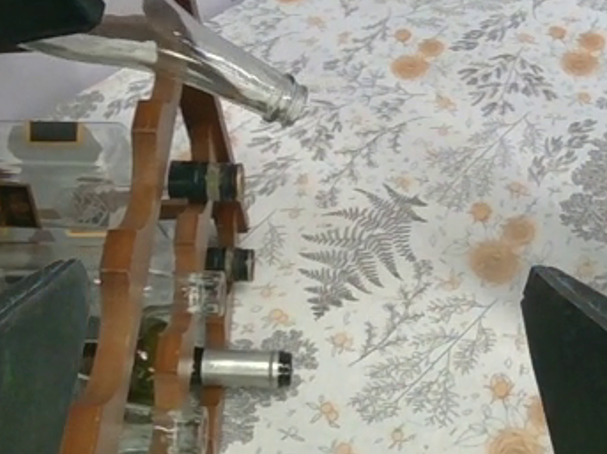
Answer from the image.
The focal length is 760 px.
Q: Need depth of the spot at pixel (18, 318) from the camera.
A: 11.4 centimeters.
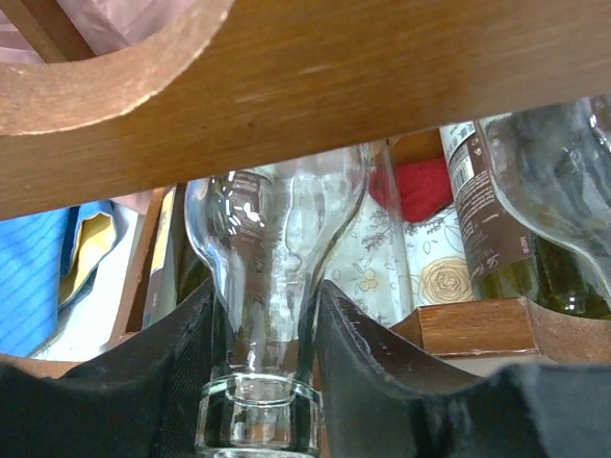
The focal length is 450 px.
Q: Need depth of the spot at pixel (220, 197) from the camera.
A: 11.6 centimeters.
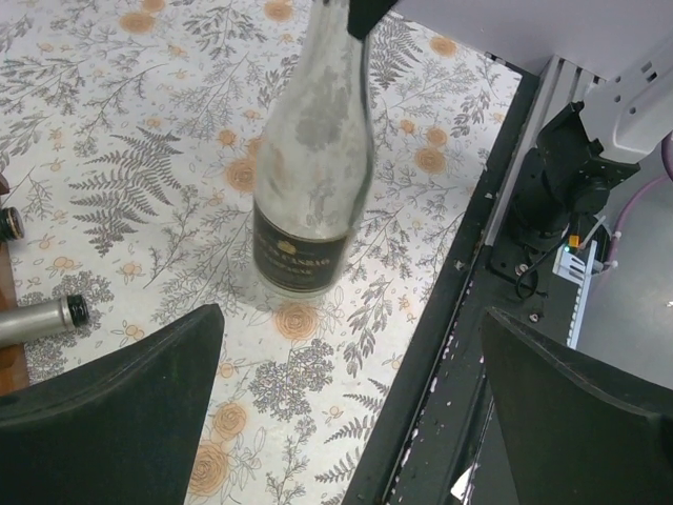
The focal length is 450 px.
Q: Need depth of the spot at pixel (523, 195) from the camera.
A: 50.9 centimeters.
